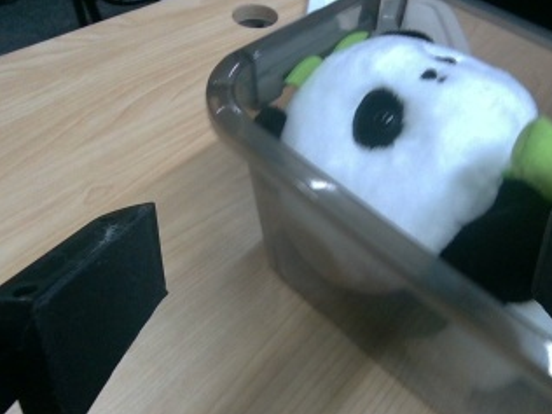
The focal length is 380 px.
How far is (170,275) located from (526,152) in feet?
0.665

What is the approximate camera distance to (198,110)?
1.075 ft

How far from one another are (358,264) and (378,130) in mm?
55

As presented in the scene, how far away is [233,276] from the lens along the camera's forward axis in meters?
0.241

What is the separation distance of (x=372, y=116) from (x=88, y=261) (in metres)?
0.120

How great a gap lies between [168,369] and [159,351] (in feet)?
0.037

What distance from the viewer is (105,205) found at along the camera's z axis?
27.1cm

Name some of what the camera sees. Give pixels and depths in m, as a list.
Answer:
- wall [345, 294]: 0.182 m
- panda [432, 128]: 0.139 m

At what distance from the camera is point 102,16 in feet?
3.088

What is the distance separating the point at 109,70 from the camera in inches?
13.96

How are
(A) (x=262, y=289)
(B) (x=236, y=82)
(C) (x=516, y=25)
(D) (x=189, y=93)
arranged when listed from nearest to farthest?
1. (B) (x=236, y=82)
2. (C) (x=516, y=25)
3. (A) (x=262, y=289)
4. (D) (x=189, y=93)

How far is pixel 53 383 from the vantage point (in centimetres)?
6.2

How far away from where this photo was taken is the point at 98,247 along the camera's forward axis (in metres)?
0.073

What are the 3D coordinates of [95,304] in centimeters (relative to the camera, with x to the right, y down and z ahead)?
(-3.2, 1.7, 7.1)

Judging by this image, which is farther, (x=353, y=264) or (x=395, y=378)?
(x=395, y=378)

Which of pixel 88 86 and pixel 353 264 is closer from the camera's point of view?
pixel 353 264

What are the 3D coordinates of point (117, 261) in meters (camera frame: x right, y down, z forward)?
(-0.030, 0.011, 0.077)

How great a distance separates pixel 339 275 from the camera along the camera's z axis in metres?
0.174
